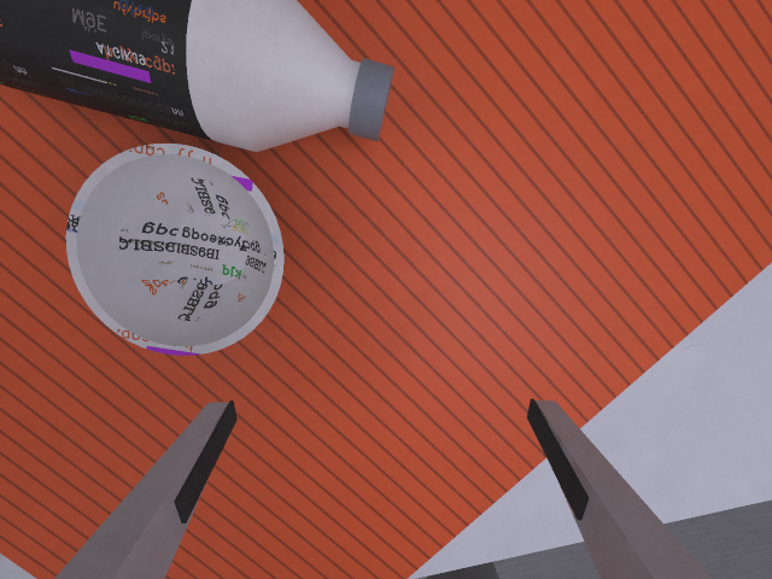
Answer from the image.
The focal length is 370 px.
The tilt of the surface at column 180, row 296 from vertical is 38 deg.
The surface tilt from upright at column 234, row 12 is 81 deg.
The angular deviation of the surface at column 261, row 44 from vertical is 60 deg.
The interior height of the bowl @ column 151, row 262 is 3.5 cm.
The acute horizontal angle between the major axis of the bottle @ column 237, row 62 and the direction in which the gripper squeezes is 14 deg.
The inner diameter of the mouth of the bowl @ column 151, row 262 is 8.4 cm.
